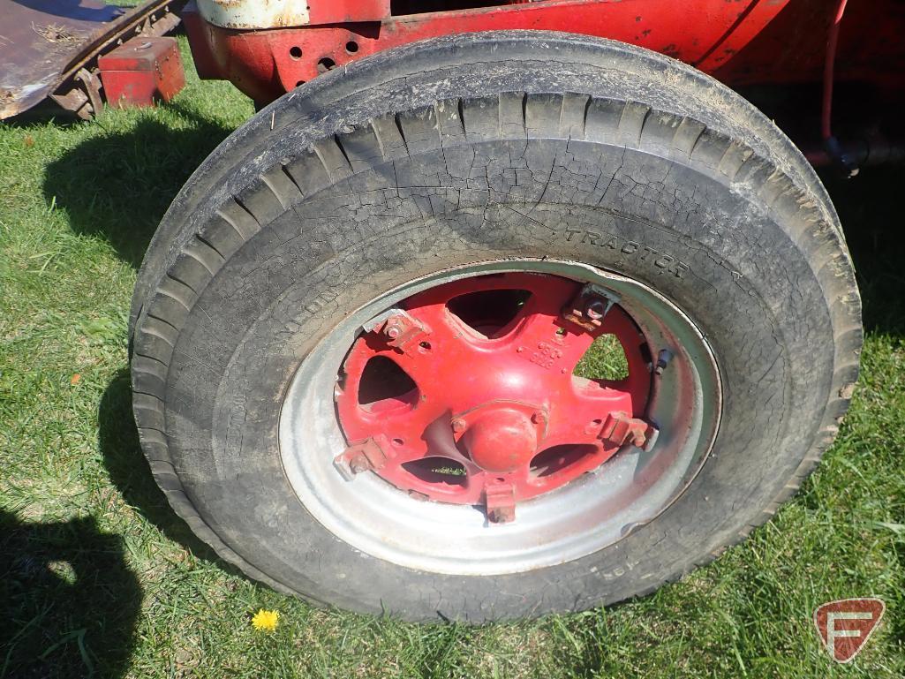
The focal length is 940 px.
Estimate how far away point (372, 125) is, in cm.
88.6
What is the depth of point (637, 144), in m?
0.89
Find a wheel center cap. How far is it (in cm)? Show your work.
Position in the image: (501, 440)
Edges: (461, 441), (537, 437)
Size in pixels = sqrt((537 - 461)^2 + (441 - 437)^2) = 76 px
Real size: about 8.7 cm
Depth = focal length * real size / size in pixels = 940 * 8.7 / 76 = 107.6 cm
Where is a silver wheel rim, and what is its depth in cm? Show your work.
Position in the image: (537, 516)
Edges: (294, 488), (718, 416)
Size in pixels = sqrt((718 - 294)^2 + (488 - 416)^2) = 430 px
Real size: about 50.2 cm
Depth = focal length * real size / size in pixels = 940 * 50.2 / 430 = 109.7 cm
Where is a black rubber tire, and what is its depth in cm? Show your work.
Position in the image: (479, 200)
Edges: (138, 335), (843, 244)
Size in pixels = sqrt((843 - 138)^2 + (335 - 244)^2) = 711 px
Real size: about 70.8 cm
Depth = focal length * real size / size in pixels = 940 * 70.8 / 711 = 93.6 cm
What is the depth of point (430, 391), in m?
1.08
